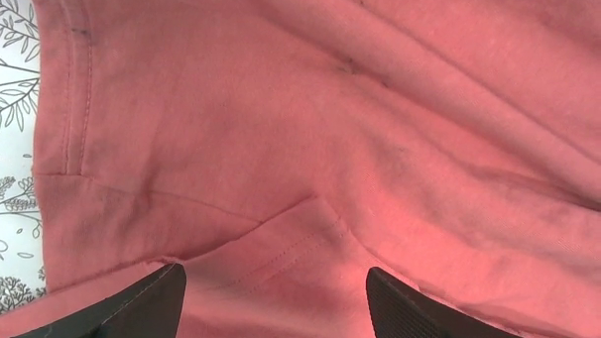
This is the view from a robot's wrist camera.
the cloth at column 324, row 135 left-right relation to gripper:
right
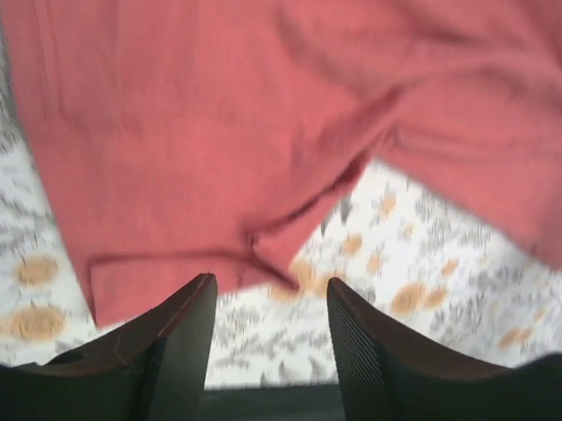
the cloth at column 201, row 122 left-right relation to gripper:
left
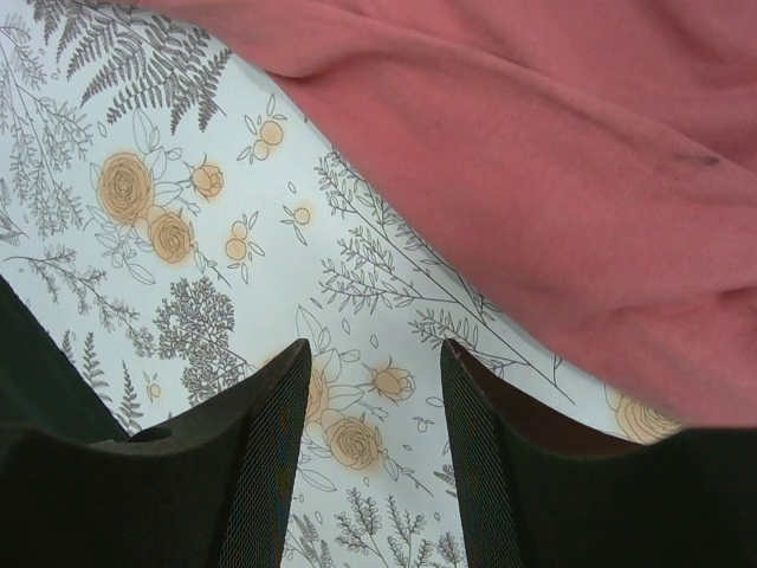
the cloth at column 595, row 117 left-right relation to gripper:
right
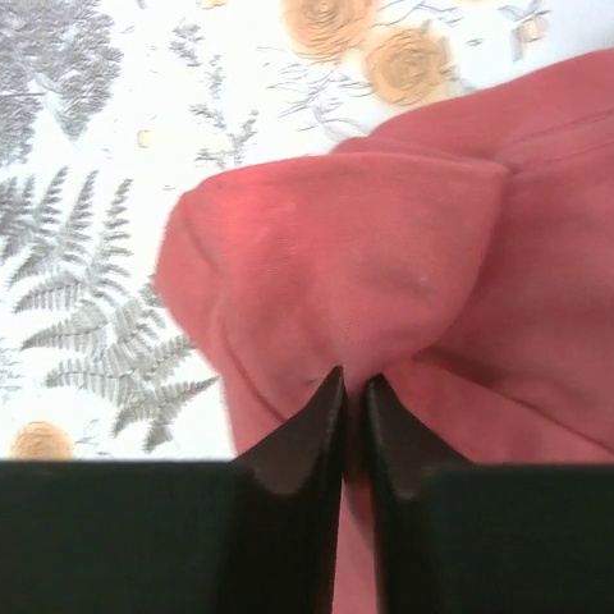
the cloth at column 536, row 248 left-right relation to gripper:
right
